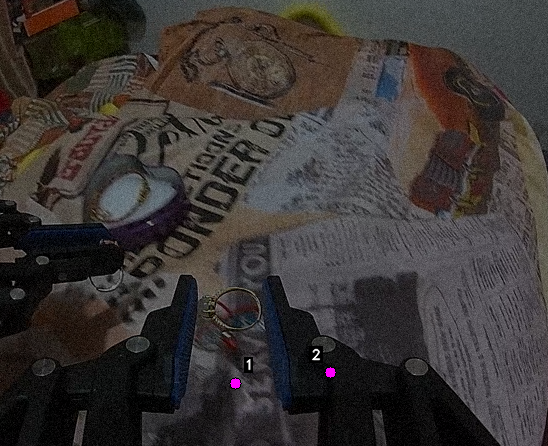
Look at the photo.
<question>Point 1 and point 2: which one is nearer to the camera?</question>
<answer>Point 2.</answer>
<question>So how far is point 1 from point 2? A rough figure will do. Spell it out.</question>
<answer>Ten centimetres.</answer>
